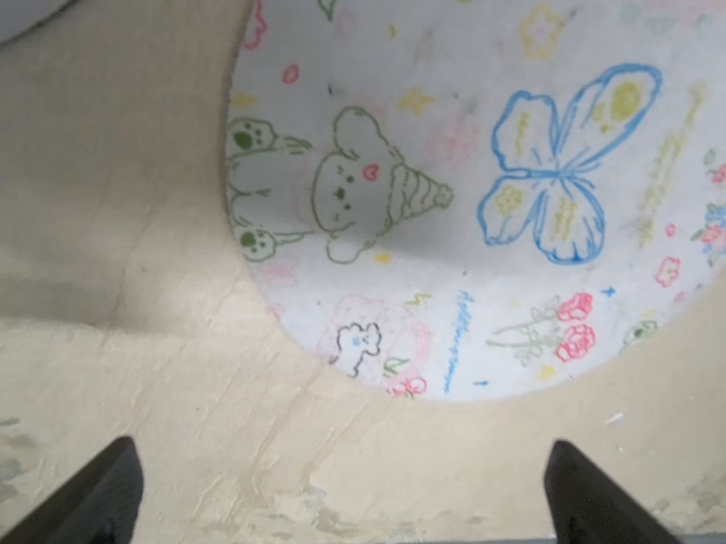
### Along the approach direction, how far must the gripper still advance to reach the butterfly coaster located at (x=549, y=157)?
Estimated 5.7 centimetres.

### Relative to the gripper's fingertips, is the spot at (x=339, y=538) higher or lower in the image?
In the image, the spot at (x=339, y=538) appears lower than the gripper's fingertips.

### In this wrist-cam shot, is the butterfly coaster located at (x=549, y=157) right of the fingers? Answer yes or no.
yes

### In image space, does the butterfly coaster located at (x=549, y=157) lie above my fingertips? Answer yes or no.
Yes.

